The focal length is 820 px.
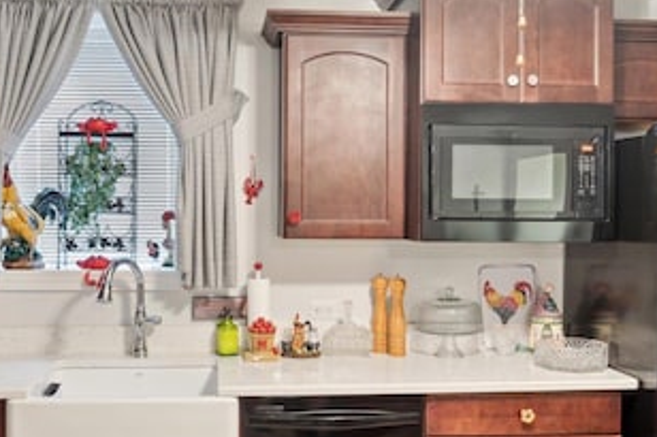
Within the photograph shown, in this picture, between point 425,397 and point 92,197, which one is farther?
point 92,197

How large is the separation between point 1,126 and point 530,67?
6.44ft

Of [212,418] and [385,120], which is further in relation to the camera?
[385,120]

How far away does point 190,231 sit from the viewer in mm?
3138

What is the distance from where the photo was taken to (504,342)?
132 inches

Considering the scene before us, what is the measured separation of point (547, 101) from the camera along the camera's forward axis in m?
3.01

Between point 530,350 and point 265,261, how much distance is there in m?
1.11

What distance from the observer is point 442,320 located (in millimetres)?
3230

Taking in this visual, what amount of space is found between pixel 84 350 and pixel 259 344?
707 millimetres

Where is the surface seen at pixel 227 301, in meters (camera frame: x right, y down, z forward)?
(-0.41, 0.33, 3.27)

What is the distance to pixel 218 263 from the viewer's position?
3155 mm

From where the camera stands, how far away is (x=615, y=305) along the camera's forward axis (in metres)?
3.01

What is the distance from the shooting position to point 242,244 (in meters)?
3.30

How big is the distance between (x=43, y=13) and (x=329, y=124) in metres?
1.17

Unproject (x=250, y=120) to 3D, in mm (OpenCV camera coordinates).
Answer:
(-318, -396, 3310)

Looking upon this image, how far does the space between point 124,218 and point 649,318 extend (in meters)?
1.98

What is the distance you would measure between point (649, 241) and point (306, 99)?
4.17 ft

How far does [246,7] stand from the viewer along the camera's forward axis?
130 inches

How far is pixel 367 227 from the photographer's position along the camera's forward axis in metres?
3.05

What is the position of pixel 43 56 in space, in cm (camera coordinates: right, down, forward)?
(-109, -62, 307)
